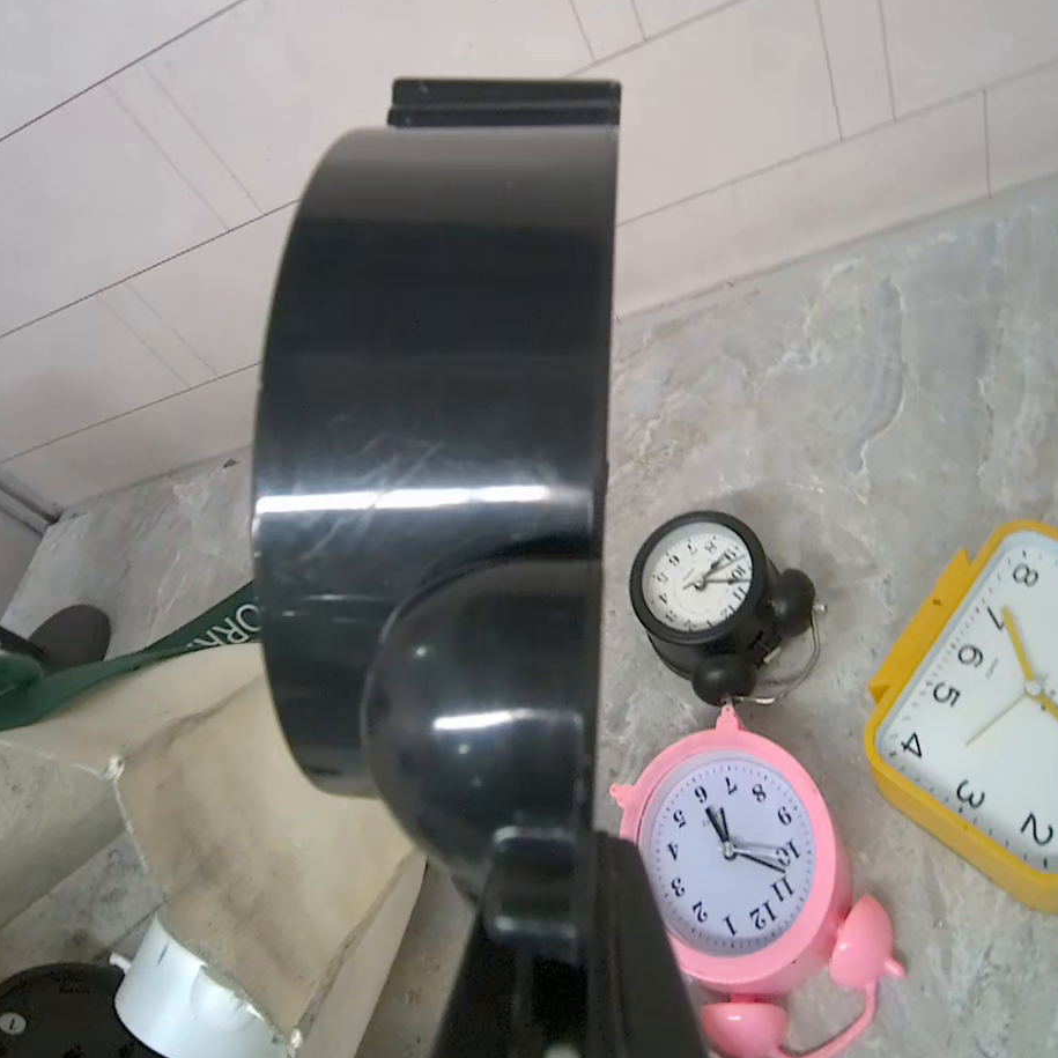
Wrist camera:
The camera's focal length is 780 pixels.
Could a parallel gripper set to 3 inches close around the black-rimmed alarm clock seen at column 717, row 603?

no

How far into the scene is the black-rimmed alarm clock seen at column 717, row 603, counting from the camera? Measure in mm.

447 millimetres

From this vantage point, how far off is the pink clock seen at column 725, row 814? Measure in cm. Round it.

39 centimetres

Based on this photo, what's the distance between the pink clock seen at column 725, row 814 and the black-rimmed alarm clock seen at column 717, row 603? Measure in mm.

104 millimetres

